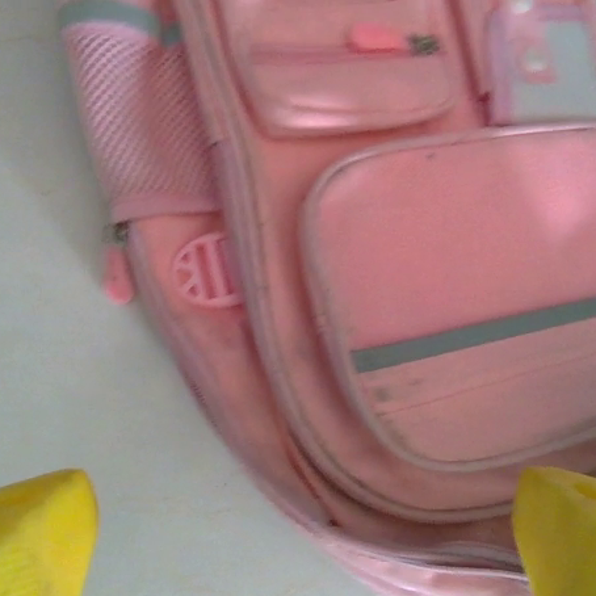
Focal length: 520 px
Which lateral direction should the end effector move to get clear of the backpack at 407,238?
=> left
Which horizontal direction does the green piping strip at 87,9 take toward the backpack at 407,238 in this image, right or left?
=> right
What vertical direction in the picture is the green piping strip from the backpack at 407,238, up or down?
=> up
